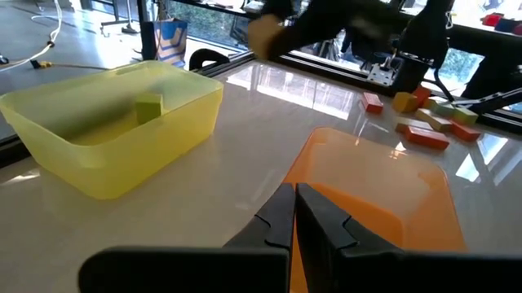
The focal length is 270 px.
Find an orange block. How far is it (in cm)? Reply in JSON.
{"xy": [430, 138], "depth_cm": 41.3}
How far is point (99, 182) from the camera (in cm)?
22.2
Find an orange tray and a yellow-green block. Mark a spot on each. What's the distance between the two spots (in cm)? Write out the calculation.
Orange tray: pixel (381, 182), depth: about 27.4 cm
Yellow-green block: pixel (149, 100), depth: about 28.5 cm
Difference in the image plane: about 26.1 cm
Depth difference = 28.5 - 27.4 = 1.1 cm
Total distance = sqrt(difference in the image plane^2 + depth difference^2) = sqrt(26.1^2 + 1.1^2) = 26.1 cm
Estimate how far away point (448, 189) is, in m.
0.218
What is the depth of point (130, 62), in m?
2.783
